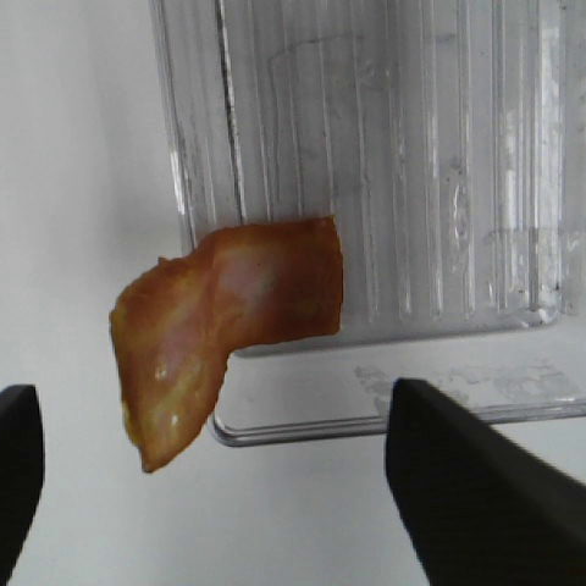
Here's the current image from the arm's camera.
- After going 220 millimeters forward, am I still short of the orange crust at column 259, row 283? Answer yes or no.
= no
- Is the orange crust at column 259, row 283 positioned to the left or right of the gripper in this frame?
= right
